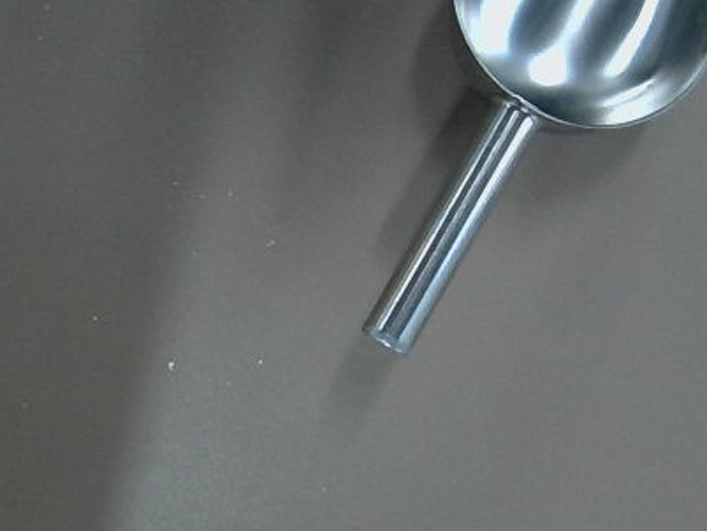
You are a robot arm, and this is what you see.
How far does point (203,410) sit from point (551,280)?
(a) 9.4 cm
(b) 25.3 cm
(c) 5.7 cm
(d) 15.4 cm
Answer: (d) 15.4 cm
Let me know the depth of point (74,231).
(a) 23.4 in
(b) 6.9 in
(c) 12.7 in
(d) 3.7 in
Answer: (c) 12.7 in
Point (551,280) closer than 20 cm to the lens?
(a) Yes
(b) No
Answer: (b) No
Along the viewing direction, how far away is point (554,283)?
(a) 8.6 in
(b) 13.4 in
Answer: (b) 13.4 in
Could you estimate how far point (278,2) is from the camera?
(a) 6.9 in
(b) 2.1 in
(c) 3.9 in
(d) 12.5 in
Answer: (d) 12.5 in
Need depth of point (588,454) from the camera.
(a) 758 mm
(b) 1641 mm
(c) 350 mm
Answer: (c) 350 mm
